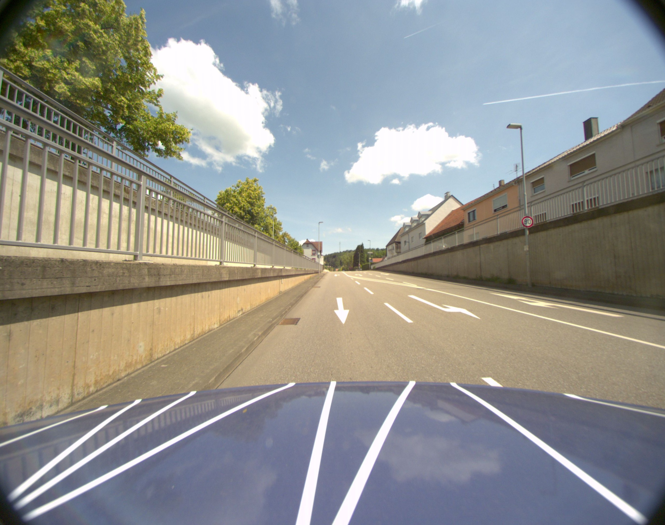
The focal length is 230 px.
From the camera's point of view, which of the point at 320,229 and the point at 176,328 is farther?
the point at 320,229

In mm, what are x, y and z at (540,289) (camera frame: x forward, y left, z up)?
(11156, -9891, -1148)

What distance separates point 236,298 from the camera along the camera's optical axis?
632cm

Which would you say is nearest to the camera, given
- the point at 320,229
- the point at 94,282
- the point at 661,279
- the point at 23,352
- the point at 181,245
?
the point at 23,352

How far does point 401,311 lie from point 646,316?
244 inches

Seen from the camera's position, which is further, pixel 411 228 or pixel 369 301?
pixel 411 228

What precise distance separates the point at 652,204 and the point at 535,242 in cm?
439

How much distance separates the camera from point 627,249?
7902mm

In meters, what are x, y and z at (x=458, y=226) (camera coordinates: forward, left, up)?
(31.69, -16.95, 5.16)

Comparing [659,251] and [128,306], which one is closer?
[128,306]

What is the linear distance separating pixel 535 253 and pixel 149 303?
15.1 m

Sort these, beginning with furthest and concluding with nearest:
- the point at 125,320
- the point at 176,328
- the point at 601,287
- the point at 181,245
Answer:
the point at 601,287
the point at 181,245
the point at 176,328
the point at 125,320

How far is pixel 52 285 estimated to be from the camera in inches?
83.6

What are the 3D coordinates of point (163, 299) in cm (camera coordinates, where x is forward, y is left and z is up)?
(363, 266, -53)

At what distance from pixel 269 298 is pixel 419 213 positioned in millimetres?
41232

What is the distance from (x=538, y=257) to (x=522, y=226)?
5.69ft

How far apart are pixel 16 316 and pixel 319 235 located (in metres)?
35.2

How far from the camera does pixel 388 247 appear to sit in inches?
2592

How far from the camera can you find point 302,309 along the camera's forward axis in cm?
896

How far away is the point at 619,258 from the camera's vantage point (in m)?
8.11

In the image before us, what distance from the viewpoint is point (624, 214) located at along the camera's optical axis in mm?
7921

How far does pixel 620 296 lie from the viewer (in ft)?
26.6

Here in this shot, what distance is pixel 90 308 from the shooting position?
96.7 inches
